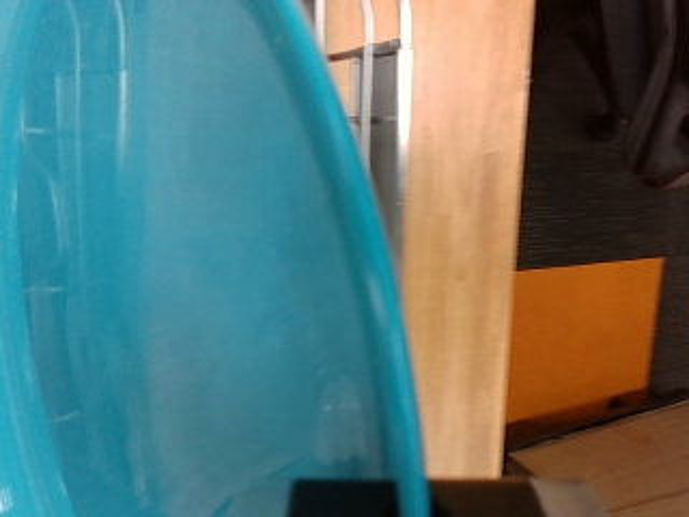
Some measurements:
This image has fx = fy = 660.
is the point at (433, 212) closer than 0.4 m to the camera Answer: no
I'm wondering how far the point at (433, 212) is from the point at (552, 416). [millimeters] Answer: ~1229 mm
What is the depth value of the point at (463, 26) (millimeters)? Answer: ~474 mm
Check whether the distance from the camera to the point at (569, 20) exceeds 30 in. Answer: yes
